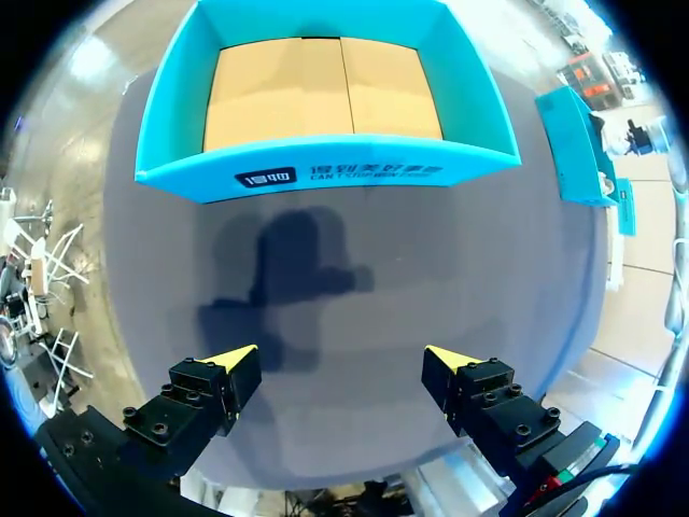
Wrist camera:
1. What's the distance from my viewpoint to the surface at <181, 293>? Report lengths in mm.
The depth is 264 millimeters.
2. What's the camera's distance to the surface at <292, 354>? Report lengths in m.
It's roughly 0.30 meters from the lens.
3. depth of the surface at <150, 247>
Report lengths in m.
Maybe 0.25 meters.
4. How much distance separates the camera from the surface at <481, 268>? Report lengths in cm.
Close to 33 centimeters.
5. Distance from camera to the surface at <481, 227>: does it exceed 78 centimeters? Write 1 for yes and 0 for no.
0
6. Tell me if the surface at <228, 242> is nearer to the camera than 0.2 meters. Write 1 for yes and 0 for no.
0
